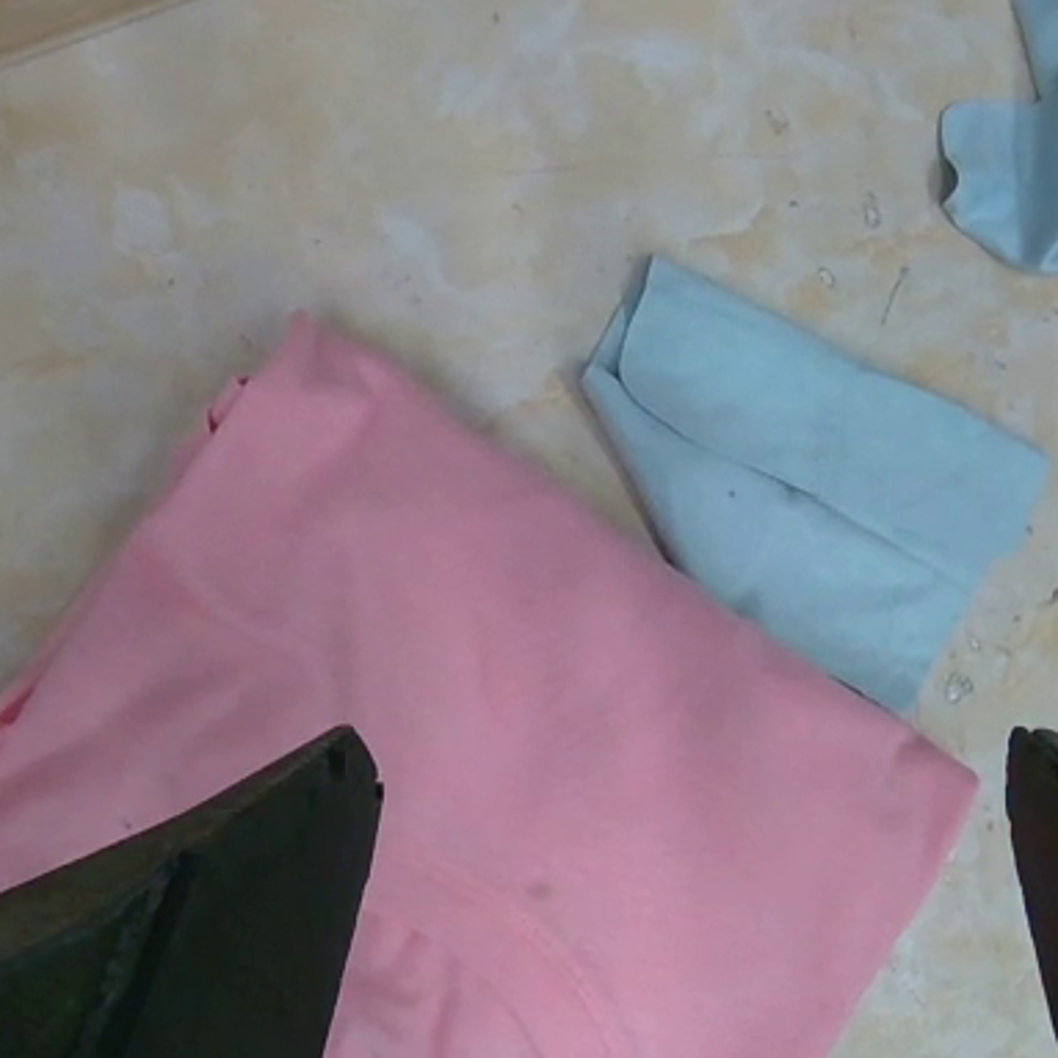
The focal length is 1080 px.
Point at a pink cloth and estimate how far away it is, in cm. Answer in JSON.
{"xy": [661, 846], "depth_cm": 28.7}
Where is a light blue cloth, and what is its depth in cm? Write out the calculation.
Pixel: (841, 501)
Endpoints: (588, 368), (976, 586)
Size in pixels = √((976 − 588)² + (586 − 368)²) = 445 px
Physical size ≈ 13.5 cm
Distance = focal length × physical size ÷ size in pixels = 1080 × 13.5 ÷ 445 = 32.8 cm
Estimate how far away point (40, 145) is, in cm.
26.3
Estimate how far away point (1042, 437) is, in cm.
33.8
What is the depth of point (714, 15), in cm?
30.6
